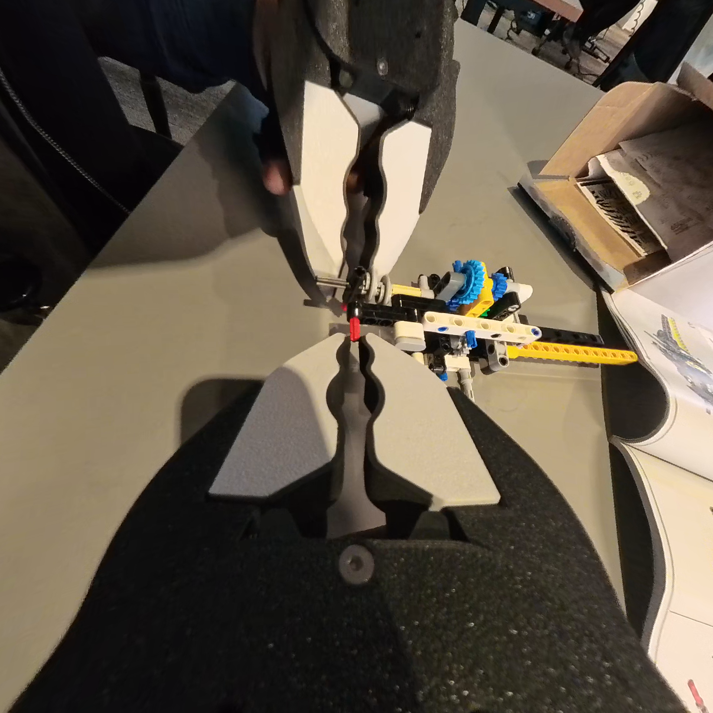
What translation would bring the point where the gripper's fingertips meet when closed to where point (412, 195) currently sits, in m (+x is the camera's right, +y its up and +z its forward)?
(0.031, 0.077, 0.016)

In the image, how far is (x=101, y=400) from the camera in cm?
13.4

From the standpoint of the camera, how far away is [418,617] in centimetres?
4.4

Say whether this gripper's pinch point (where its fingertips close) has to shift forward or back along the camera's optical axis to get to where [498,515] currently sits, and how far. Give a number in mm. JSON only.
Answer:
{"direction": "back", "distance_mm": 83}

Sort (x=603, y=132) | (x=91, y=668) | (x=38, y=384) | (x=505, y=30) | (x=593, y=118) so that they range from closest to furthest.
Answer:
(x=91, y=668)
(x=38, y=384)
(x=593, y=118)
(x=603, y=132)
(x=505, y=30)

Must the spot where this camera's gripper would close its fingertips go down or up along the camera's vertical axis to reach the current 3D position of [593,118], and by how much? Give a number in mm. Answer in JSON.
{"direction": "up", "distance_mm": 204}

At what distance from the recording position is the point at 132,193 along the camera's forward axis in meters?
0.252

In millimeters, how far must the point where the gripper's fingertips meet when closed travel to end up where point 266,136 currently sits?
115

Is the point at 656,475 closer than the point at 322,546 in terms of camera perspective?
No

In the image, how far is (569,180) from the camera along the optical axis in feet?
1.095

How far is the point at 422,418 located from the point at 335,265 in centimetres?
10.0

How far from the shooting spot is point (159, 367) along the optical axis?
0.146 m

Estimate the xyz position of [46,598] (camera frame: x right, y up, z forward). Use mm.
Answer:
(-109, -85, 106)

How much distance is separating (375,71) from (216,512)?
0.179 meters

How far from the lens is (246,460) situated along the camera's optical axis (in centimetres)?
7.1

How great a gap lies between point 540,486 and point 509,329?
0.116m

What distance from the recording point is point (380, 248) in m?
0.161

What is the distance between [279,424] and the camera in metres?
0.081

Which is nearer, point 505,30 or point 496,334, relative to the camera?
point 496,334

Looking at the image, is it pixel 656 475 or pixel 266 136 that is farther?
pixel 656 475

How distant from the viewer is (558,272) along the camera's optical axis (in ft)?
0.866

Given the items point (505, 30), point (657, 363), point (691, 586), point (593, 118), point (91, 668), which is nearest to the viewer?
point (91, 668)

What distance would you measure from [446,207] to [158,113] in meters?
0.711

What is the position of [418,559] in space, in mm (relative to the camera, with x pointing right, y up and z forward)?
(10, -34, 51)

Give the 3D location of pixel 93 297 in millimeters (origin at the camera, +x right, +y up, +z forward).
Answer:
(-133, 30, 151)

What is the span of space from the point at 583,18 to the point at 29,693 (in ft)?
16.278

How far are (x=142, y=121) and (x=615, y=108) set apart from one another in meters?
1.599
